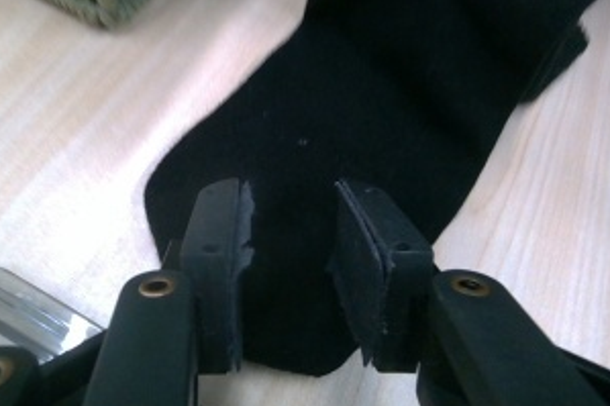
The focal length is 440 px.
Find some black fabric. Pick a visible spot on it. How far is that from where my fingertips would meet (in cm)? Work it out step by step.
Where the fingertips would meet: at (288, 213), depth ~ 11.2 cm
Black fabric: at (437, 37), depth ~ 14.1 cm
Forward = object depth - fingertip depth = 14.1 - 11.2 = 2.9 cm
Right of the fingertips ~ 5.1 cm
Down from the fingertips ~ -5.5 cm
Total distance = sqrt(forward**2 + right**2 + down**2) = sqrt(2.9**2 + 5.1**2 + (-5.5)**2) = 8.0 cm
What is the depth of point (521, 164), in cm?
15.3
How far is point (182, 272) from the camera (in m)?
0.072
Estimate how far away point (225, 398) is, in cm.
10.5
